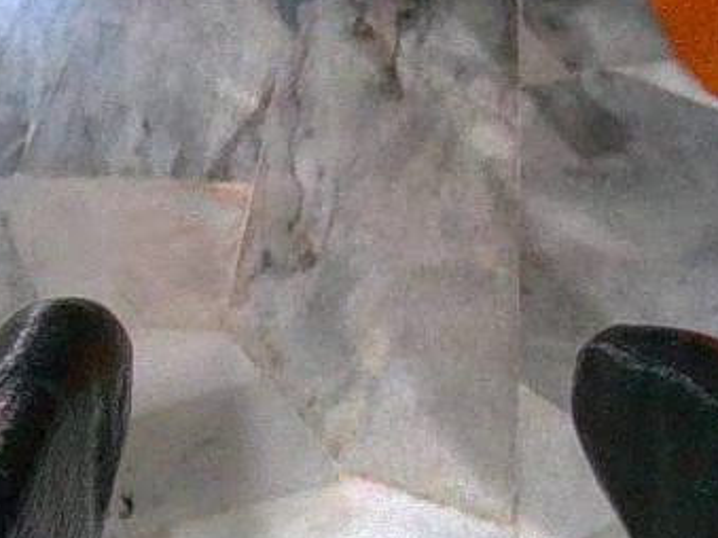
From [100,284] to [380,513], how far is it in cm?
39.8

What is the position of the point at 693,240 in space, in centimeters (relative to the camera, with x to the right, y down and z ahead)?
(35.3, -2.9, 93.2)

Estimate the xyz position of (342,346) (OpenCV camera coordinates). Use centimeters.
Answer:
(-1.8, 7.9, 87.2)

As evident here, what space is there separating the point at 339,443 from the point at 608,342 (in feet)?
2.399

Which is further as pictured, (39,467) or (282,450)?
(282,450)

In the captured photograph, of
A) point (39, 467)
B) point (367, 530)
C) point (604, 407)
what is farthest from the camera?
point (367, 530)

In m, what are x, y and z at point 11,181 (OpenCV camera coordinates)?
(-0.422, -0.106, 1.025)

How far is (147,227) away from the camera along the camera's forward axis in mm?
971

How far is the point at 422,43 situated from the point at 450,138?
0.559 ft

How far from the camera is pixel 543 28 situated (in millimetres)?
1125

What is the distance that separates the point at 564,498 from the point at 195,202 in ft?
1.689

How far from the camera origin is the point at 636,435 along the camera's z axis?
0.092 m

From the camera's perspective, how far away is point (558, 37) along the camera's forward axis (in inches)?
43.81

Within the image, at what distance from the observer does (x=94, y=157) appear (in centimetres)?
104.0

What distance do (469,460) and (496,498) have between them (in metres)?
0.043

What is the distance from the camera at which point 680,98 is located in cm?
104.4

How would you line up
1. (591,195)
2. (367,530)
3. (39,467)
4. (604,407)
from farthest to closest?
1. (591,195)
2. (367,530)
3. (604,407)
4. (39,467)

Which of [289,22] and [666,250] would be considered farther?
[289,22]

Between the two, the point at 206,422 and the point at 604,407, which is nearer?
the point at 604,407

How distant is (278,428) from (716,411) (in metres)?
0.770

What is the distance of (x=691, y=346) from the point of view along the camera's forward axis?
8.9 centimetres

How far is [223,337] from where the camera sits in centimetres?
88.4

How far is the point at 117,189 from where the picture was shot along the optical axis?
3.307 ft
